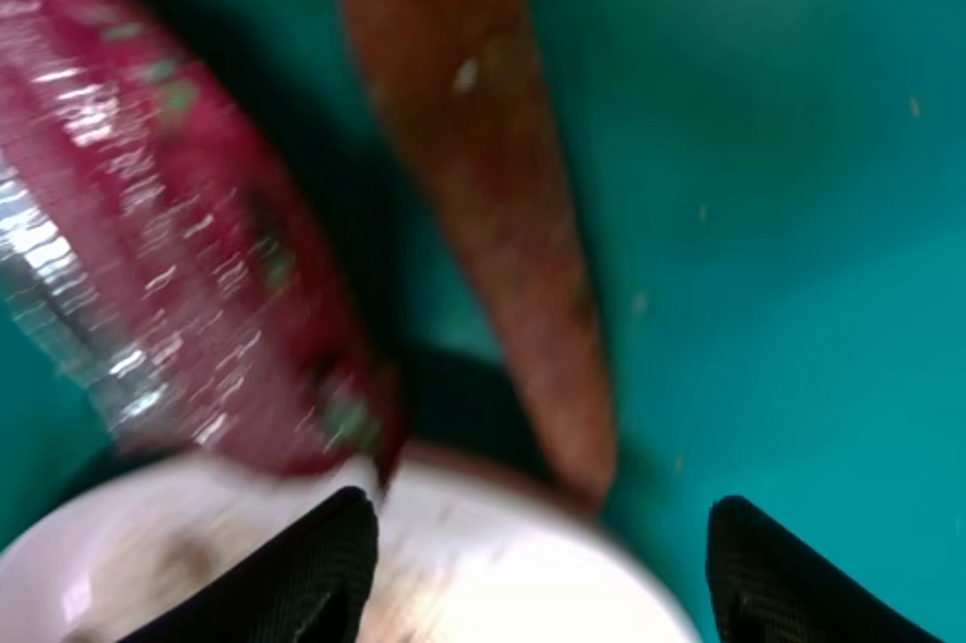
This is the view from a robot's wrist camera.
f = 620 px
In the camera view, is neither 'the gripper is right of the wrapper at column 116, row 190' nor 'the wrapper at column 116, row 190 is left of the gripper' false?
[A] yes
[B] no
[A]
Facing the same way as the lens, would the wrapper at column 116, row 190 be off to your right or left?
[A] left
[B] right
[A]
